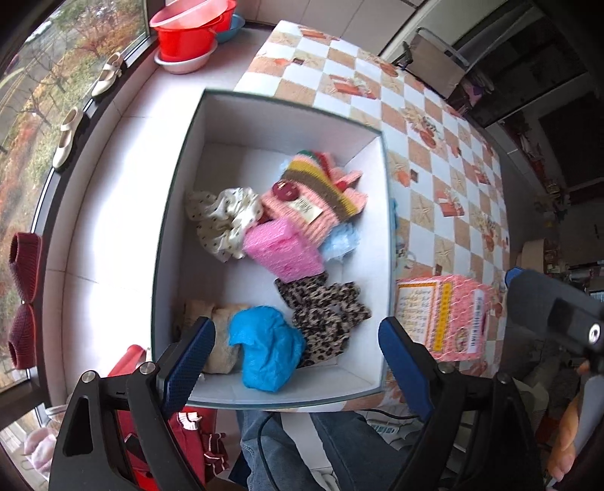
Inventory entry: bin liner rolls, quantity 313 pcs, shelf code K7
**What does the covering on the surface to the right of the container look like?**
A checked tablecloth with printed pictures

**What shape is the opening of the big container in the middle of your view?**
Roughly rectangular

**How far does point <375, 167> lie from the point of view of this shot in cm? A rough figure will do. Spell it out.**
twenty-four centimetres

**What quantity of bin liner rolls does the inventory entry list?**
The entry lists 313 pcs of bin liner rolls.

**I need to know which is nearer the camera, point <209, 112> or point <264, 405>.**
point <264, 405>

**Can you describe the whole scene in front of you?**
I'm looking down into an open, light-coloured container holding several soft, crumpled items, including leopard-print, striped, pink and bright blue ones. It sits by a checked tablecloth, with a windowed wall on the left and red and blue basins near the top. My gripper's dark fingers show at the bottom, and someone's jeans are visible below the container.

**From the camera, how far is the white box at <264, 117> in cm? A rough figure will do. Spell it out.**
twenty-two centimetres

